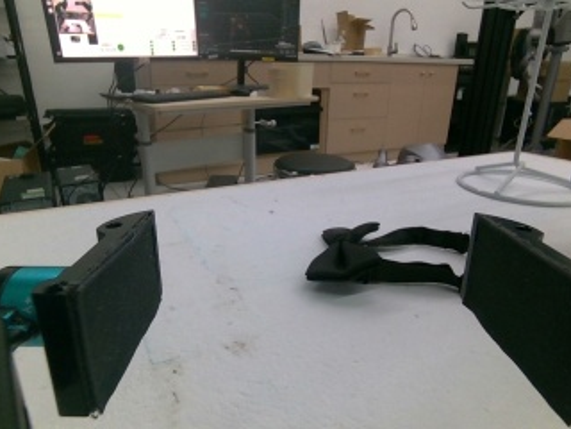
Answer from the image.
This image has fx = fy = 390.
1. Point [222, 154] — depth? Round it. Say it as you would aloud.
two hundred six centimetres
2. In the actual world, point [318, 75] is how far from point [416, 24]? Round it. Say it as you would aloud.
one hundred twenty centimetres
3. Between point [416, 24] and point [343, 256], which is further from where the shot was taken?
point [416, 24]
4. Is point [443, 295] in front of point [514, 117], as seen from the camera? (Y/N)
Y
